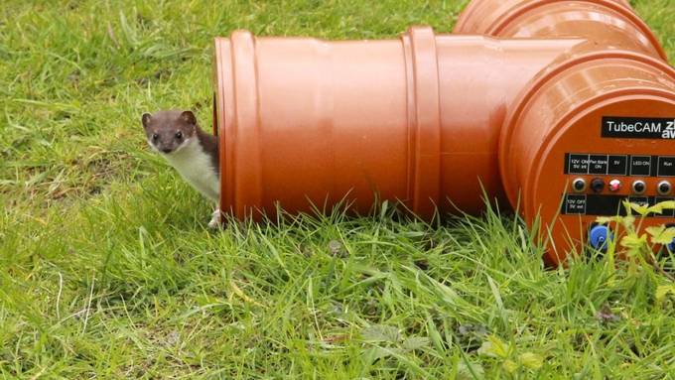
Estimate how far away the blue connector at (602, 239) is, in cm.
359.2
